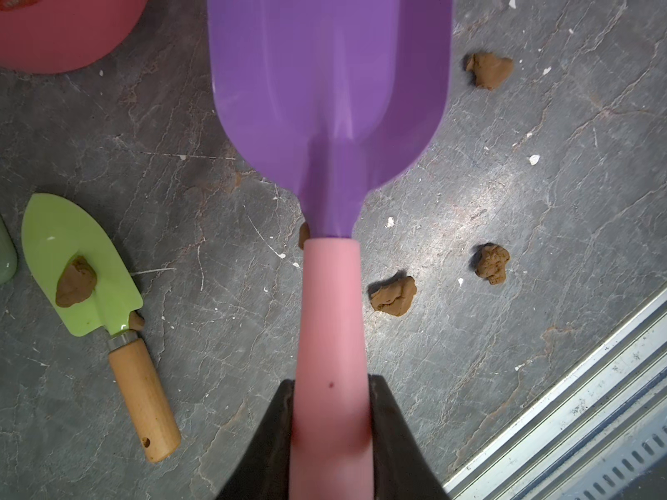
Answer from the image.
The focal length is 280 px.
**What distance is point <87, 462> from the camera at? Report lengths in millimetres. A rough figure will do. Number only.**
243

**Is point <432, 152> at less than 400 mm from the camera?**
yes

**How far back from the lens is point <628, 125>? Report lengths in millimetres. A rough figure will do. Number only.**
200

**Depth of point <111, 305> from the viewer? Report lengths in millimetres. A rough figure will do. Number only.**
205

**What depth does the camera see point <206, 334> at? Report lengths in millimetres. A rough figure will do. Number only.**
221

